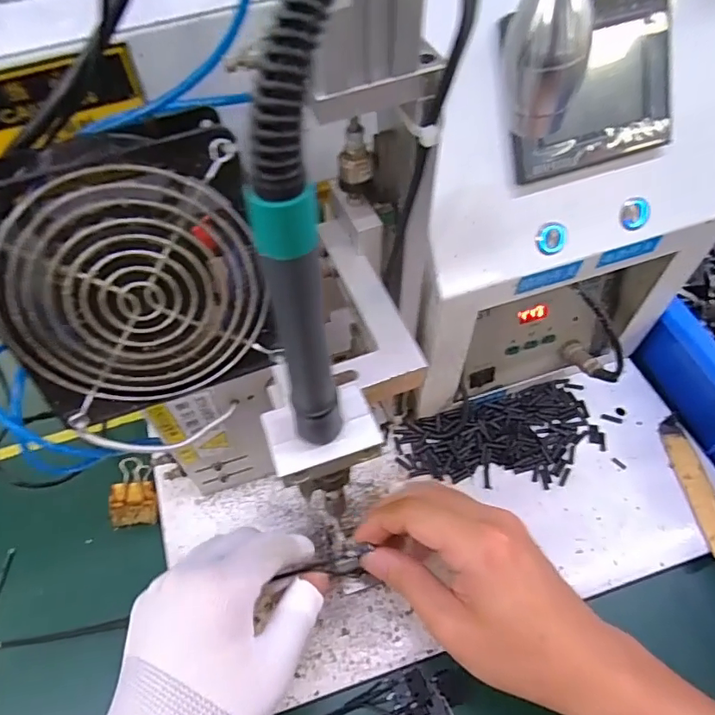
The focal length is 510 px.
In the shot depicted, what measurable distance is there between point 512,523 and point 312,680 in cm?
16.1

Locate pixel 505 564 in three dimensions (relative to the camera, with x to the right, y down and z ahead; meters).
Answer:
(0.073, 0.102, 0.254)

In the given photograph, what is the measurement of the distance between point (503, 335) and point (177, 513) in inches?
10.91

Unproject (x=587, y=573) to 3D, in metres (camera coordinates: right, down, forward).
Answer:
(0.152, 0.144, 0.345)

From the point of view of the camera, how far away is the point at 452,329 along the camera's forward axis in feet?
1.04

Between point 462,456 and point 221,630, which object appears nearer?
point 221,630

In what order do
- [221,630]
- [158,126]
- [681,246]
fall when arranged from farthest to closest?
1. [681,246]
2. [221,630]
3. [158,126]

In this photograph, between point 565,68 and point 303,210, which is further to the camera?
point 565,68

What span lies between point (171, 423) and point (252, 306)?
9.3 cm

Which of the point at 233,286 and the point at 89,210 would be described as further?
the point at 233,286

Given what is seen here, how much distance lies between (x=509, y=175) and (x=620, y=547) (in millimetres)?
256

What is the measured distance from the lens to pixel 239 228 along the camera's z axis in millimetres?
223

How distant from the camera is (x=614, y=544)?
356mm

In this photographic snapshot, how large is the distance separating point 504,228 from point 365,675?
27.8 centimetres

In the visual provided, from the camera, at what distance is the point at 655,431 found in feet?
1.32

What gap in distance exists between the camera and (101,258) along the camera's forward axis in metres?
0.21

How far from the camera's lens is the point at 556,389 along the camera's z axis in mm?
426

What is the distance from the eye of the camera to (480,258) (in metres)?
0.29

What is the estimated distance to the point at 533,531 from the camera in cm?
36.3

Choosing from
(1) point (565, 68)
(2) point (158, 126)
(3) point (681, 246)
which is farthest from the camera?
(3) point (681, 246)

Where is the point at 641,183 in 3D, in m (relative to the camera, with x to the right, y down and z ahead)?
(0.156, -0.095, 0.301)

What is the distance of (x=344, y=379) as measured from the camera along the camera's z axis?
0.21 meters
